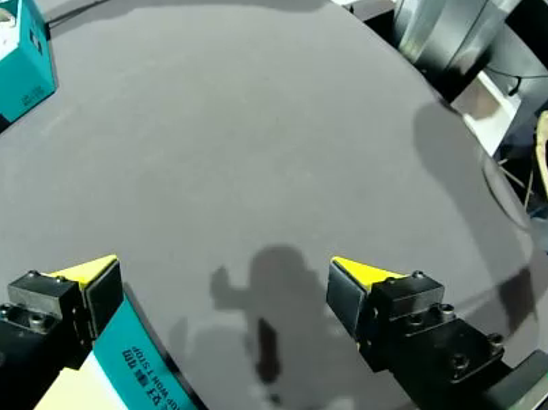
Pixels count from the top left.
**Question:** I'm checking: the box wall at (152,378) further than 0.2 m from the camera? Answer yes or no.
**Answer:** yes

**Question:** What distance is the point at (412,53) from the camera at? Round it.
**Answer:** 0.72 m

**Question:** Please determine how far apart the box wall at (152,378) and the point at (41,34) are. Round it.
**Answer:** 0.71 m

